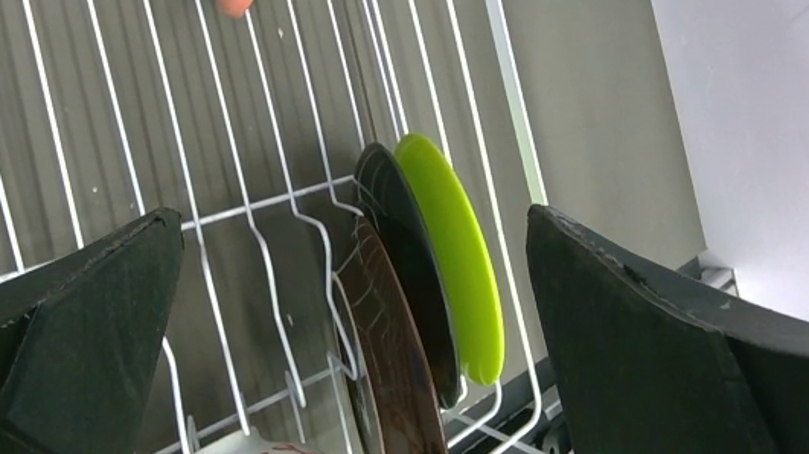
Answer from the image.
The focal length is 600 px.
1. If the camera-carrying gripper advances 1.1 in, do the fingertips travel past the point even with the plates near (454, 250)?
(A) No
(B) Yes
(A)
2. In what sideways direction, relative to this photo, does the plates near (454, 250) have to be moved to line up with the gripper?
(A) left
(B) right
(A)
